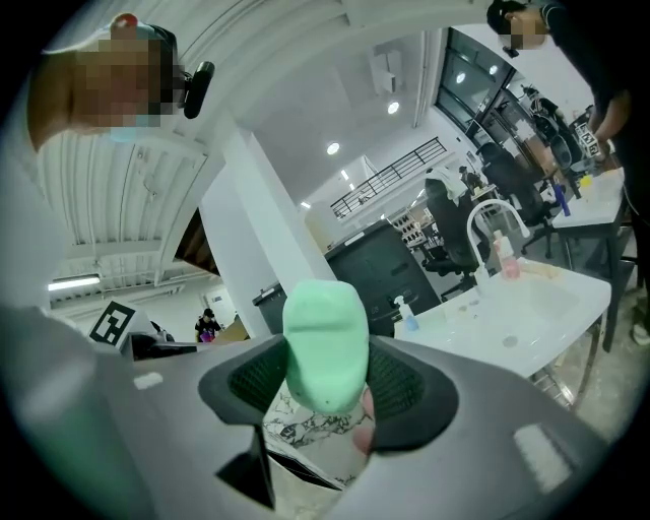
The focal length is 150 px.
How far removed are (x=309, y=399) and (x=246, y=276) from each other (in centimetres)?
143.7

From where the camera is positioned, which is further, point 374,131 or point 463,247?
point 374,131

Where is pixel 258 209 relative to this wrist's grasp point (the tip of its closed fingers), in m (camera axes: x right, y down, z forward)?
(-0.368, -0.341, 0.703)

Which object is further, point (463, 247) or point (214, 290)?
point (214, 290)

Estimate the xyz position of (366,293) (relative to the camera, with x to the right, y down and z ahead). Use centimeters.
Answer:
(26.2, 20.6, 94.0)

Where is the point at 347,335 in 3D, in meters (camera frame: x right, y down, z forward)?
(0.015, 0.050, 0.095)

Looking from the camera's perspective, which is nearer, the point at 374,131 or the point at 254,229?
the point at 254,229

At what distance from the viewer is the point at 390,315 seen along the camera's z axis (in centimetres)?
89.4

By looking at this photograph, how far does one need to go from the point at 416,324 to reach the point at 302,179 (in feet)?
19.843

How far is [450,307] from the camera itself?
0.541 metres

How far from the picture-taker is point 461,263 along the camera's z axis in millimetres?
955

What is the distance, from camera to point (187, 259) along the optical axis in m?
2.244

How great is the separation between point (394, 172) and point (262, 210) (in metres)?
6.097

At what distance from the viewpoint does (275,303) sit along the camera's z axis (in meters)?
1.138

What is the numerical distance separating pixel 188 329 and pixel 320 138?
618.9cm

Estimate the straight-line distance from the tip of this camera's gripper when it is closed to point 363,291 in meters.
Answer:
0.888

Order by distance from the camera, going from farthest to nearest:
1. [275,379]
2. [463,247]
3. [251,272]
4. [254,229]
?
[251,272], [463,247], [254,229], [275,379]

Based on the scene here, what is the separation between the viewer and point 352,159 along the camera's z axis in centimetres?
559.2

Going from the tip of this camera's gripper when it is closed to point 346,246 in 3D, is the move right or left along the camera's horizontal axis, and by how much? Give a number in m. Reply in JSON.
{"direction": "right", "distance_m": 0.140}

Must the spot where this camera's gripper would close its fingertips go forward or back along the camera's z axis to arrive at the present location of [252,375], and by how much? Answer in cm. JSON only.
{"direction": "back", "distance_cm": 3.9}

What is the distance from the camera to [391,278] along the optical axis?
2.924 ft

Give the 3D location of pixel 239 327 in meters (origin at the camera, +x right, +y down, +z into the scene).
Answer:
(-0.966, 0.761, 1.531)

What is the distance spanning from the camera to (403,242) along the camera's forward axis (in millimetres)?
912

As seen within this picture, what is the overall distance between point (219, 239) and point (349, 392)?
173.0 cm

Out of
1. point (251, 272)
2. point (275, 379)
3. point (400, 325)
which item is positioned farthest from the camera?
point (251, 272)

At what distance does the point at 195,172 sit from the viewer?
109.6 centimetres

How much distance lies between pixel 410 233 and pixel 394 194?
166.4cm
